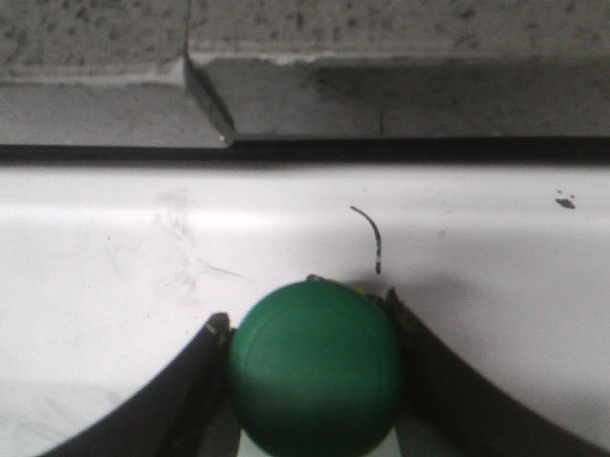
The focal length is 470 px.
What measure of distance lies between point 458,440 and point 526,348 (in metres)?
0.12

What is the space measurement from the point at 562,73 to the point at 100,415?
0.596 feet

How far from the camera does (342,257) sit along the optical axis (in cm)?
17.9

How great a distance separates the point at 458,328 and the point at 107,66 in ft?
0.46

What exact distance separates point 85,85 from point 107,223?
0.10m

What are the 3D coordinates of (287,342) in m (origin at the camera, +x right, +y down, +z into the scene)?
(-0.003, 0.025, 0.095)

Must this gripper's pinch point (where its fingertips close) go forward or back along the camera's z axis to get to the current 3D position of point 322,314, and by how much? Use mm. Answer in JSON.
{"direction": "back", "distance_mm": 19}

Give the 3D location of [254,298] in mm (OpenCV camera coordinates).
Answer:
(-18, 31, 180)

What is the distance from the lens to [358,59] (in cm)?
9.1

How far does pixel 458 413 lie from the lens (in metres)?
0.07

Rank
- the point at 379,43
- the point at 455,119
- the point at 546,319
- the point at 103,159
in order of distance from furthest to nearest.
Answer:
the point at 103,159
the point at 546,319
the point at 455,119
the point at 379,43

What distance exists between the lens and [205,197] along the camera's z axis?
189 mm

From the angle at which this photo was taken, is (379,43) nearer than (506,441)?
No

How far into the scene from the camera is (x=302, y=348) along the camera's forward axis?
0.310 ft

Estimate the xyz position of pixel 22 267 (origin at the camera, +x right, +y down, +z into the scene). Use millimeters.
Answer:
(-112, 20, 190)

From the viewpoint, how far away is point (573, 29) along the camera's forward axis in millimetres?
88

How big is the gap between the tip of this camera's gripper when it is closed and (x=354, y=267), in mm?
65

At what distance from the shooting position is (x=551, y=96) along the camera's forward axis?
0.337ft

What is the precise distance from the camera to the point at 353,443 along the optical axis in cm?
9.1

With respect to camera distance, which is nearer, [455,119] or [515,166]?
[455,119]

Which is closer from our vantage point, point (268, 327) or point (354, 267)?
point (268, 327)

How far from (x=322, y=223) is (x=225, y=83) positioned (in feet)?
0.29

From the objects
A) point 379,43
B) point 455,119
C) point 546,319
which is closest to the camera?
point 379,43

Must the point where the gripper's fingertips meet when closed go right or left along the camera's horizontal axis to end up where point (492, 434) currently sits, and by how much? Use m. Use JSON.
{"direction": "right", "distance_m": 0.023}

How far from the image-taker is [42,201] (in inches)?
7.66

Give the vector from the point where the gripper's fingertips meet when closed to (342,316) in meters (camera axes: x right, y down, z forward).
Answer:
(0.005, -0.011, -0.019)

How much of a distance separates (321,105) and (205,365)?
2.48 inches
